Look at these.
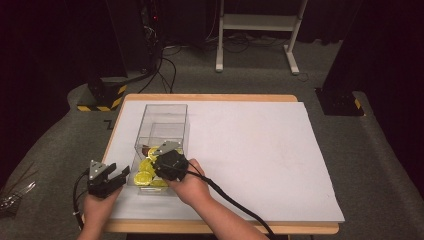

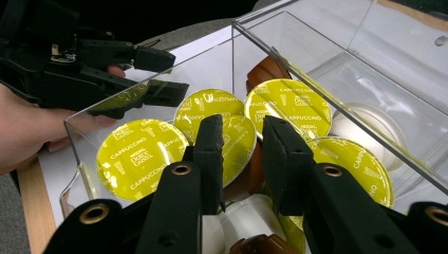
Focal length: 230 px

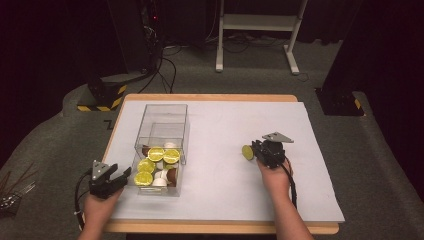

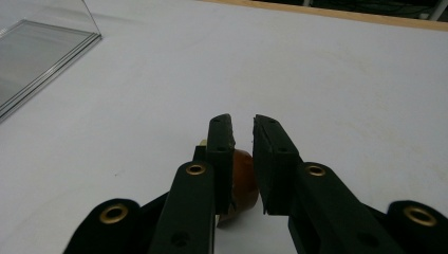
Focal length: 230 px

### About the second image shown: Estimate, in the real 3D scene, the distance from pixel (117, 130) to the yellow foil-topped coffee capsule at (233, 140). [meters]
0.070 meters

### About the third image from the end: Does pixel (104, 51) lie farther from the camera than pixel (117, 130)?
yes

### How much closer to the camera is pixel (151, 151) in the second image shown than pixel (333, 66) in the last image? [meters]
0.113 meters

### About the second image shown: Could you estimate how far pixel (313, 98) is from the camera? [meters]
0.142 meters

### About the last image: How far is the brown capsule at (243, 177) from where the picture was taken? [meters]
0.129 meters

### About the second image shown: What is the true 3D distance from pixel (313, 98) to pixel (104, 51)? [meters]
0.172 meters

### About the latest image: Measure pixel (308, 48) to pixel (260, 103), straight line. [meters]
0.104 meters

